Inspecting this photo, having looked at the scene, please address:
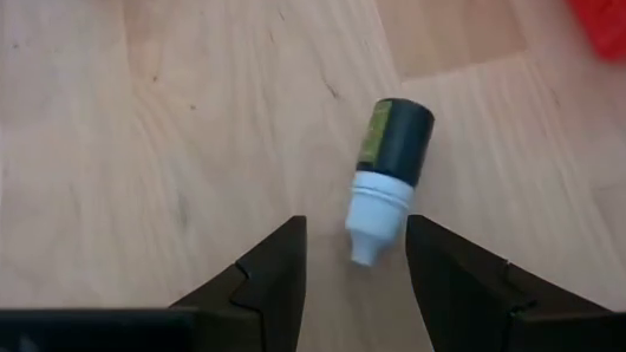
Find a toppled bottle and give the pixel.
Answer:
[389, 175]

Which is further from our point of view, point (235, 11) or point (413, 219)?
point (235, 11)

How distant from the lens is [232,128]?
12.9 cm

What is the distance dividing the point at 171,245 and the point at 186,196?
0.016 metres

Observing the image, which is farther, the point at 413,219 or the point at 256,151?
the point at 256,151

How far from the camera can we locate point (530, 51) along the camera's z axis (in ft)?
0.426

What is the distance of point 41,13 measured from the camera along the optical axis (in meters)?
0.146

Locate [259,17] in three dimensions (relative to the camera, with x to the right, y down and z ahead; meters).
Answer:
(-0.020, -0.059, 0.140)

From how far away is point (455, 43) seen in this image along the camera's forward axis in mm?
132

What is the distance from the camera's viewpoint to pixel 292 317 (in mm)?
82

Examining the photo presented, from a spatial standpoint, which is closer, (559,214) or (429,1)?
(559,214)

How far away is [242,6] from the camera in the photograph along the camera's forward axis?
14.1cm

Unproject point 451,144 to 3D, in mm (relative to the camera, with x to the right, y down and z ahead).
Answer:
(45, -10, 123)

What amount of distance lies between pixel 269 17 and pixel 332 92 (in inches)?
1.53

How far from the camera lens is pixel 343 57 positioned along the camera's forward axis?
133mm

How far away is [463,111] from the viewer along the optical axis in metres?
0.126

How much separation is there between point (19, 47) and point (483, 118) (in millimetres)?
170

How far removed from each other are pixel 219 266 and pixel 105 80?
0.079m
